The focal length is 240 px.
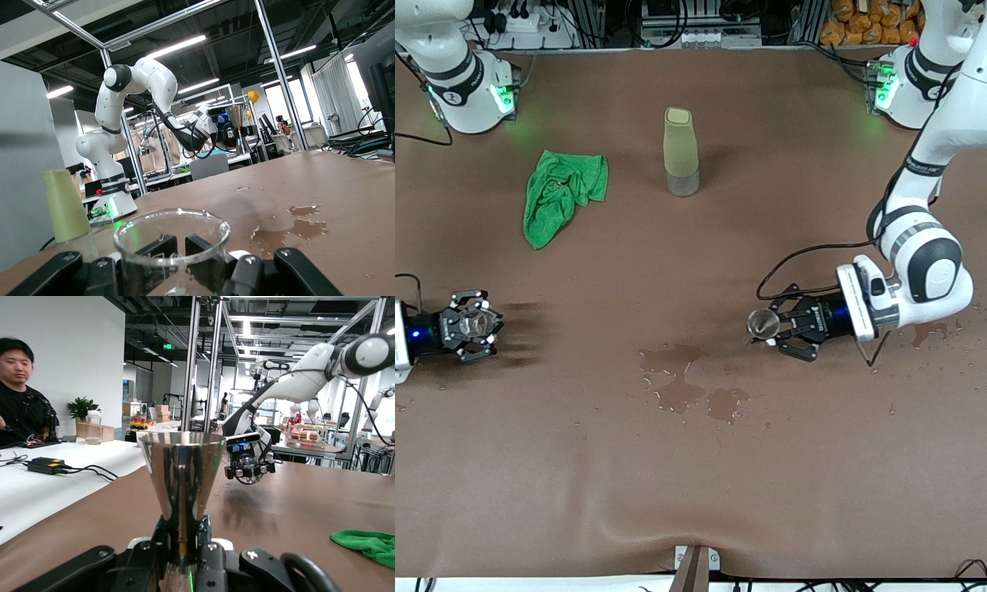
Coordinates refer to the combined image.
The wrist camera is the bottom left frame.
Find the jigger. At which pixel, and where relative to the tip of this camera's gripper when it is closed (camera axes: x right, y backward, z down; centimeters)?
(181,471), offset (0.2, 5.9, -5.1)

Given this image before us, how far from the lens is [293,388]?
75.0cm

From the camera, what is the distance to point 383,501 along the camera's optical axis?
33.56 inches

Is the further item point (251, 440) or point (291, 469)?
point (291, 469)

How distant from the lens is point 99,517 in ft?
1.848

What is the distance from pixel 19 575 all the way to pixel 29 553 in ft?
0.167

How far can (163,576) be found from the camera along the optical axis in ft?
0.423

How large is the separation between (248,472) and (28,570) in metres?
0.509

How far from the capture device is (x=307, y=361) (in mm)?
723

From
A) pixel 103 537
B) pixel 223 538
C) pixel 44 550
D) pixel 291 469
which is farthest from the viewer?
pixel 291 469

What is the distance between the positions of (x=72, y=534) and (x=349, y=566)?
556 millimetres

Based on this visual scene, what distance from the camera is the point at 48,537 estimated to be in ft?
1.516

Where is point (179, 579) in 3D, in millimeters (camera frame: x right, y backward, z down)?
(-10, -126, 71)

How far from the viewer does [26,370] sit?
3.924 feet

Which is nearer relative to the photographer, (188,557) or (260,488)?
(188,557)

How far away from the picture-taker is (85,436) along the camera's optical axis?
1.509 meters

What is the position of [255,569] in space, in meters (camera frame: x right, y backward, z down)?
(0.024, -0.101, 0.052)

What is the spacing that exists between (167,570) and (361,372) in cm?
72.0
